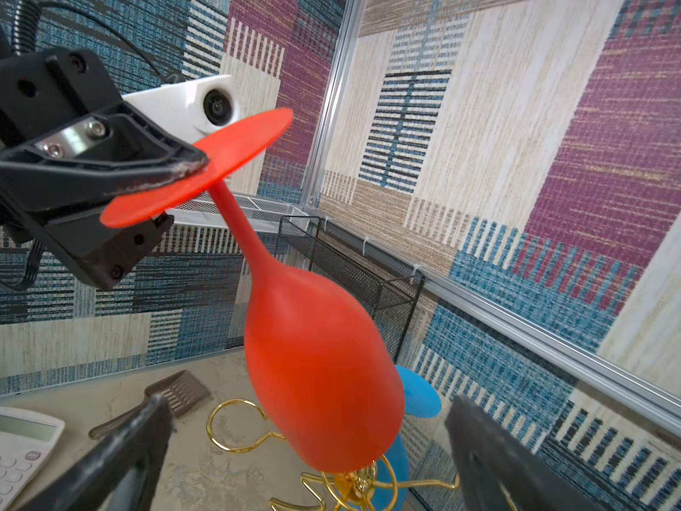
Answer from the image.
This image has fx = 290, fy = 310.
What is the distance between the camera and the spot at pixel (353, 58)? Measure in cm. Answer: 71.8
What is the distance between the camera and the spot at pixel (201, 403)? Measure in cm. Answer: 58.2
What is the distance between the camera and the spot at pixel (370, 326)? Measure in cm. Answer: 15.9
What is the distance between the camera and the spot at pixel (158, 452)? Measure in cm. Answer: 8.3
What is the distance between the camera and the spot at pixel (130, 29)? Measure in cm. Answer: 44.3
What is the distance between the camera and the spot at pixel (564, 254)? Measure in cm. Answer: 44.2
